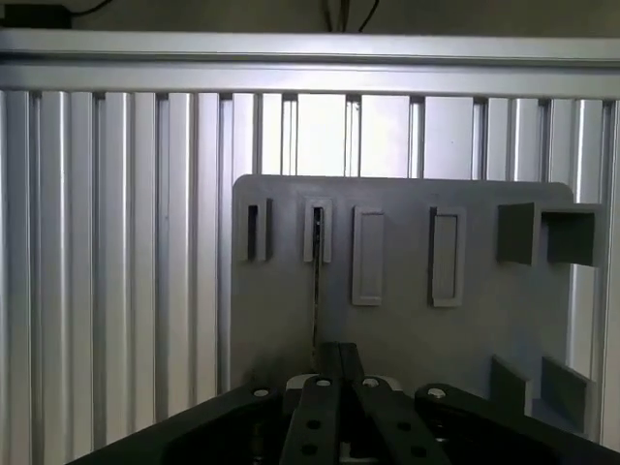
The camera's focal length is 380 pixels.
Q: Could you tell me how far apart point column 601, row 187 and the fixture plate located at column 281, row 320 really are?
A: 218 mm
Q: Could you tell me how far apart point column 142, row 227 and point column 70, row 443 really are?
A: 148 mm
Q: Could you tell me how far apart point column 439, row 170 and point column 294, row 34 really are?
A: 123 mm
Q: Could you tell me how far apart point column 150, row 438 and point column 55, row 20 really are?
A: 1348 mm
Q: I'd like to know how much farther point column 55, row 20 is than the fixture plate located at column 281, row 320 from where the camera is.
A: 820 mm
